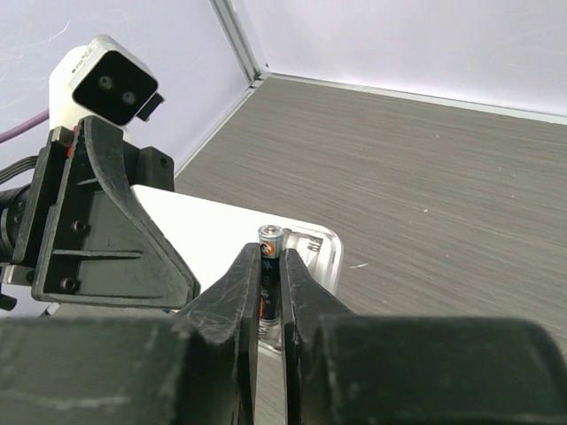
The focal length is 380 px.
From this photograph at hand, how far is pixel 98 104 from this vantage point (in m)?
0.238

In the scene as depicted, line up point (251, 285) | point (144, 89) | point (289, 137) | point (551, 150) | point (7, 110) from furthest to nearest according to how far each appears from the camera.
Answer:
point (289, 137), point (7, 110), point (551, 150), point (144, 89), point (251, 285)

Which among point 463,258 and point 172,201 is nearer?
point 172,201

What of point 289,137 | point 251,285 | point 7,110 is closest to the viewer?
point 251,285

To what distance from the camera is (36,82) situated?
0.602 meters

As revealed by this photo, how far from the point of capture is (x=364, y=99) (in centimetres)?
72.5

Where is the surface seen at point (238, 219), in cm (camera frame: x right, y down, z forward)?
(-2.0, 0.3, 16.8)

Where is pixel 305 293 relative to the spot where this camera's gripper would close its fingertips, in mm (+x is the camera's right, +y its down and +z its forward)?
(10, 3, -53)

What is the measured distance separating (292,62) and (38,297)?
0.777m

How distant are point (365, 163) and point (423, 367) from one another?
2.024 feet

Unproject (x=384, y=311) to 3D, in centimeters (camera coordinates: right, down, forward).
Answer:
(12.6, 12.3, 47.6)

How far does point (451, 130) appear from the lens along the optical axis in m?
0.611

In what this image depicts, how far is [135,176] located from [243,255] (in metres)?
0.136

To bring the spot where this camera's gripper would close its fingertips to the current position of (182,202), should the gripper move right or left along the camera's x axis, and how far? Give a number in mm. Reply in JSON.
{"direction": "left", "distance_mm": 44}

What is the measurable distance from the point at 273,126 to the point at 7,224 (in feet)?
1.921

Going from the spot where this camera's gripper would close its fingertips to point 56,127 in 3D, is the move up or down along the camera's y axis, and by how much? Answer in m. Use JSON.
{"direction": "up", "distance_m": 0.065}

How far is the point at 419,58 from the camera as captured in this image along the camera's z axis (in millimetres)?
653

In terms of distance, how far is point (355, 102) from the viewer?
72.9 cm

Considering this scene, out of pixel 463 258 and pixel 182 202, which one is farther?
pixel 463 258

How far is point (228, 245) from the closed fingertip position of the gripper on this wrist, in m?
0.025

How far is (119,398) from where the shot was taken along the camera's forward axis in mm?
30

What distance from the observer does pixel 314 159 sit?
0.671 m

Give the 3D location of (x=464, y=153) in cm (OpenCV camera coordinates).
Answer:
(27.2, -8.9, 57.7)

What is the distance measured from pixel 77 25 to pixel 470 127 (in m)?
0.657

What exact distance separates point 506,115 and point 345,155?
254 millimetres

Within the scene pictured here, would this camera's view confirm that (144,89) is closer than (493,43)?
Yes

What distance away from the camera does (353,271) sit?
1.708ft
